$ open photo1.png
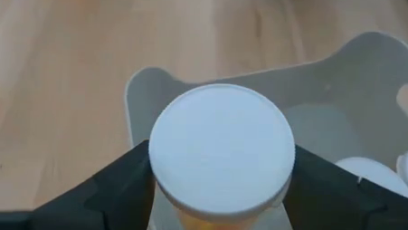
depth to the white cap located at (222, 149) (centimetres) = 9.2
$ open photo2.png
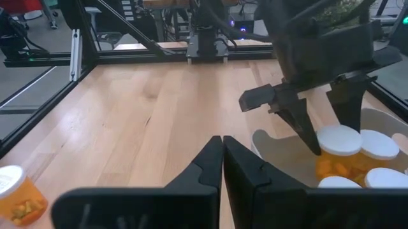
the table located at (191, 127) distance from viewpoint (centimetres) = 38.6
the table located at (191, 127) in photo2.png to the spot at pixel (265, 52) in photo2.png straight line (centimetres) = 37.6
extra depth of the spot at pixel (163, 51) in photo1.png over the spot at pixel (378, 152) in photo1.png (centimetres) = 4.6
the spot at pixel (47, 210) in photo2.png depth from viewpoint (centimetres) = 26.5
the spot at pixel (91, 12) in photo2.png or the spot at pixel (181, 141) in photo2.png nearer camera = spot at pixel (181, 141) in photo2.png
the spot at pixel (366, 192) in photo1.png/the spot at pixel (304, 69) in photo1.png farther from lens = spot at pixel (304, 69) in photo1.png
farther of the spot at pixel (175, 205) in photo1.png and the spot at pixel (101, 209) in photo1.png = spot at pixel (175, 205) in photo1.png
